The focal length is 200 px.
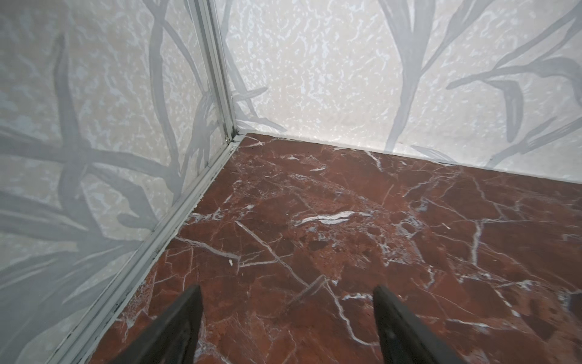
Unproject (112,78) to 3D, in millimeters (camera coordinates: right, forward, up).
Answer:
(-230, 263, 124)

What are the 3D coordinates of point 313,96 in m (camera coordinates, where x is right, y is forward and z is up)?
(0.052, 0.439, 0.171)

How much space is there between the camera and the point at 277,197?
0.355 metres

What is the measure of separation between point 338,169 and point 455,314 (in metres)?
0.253

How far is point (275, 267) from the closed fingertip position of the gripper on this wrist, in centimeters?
18.6

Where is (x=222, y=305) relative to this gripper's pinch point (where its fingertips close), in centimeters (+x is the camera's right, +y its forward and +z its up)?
(-7.8, 14.6, -8.5)

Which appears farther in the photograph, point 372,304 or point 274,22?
point 274,22

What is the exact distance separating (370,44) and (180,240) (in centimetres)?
43.4

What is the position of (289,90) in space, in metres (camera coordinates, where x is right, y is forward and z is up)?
(0.000, 0.444, 0.185)

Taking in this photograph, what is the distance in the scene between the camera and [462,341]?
217mm

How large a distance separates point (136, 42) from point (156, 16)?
0.056 meters

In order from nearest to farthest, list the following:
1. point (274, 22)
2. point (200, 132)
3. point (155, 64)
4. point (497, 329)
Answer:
point (497, 329)
point (155, 64)
point (274, 22)
point (200, 132)

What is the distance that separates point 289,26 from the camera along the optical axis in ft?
1.219

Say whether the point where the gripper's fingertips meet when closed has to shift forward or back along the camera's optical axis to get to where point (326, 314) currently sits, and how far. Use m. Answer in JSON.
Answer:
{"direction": "forward", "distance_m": 0.139}

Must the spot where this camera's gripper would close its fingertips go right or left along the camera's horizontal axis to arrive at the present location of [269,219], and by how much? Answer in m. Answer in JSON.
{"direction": "left", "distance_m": 0.032}

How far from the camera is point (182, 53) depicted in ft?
1.193

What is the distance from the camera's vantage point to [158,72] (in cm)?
32.6

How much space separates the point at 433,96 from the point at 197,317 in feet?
1.561

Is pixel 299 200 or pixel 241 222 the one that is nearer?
pixel 241 222

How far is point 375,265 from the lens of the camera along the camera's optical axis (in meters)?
0.272

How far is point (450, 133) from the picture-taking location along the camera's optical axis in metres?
0.415

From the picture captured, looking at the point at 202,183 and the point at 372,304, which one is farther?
the point at 202,183

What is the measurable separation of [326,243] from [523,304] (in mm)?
237

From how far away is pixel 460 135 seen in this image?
16.26 inches

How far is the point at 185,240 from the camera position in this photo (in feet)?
0.975

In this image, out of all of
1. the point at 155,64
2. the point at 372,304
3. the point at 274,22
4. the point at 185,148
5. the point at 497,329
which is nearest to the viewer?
the point at 372,304

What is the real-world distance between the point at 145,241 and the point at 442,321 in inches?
17.30
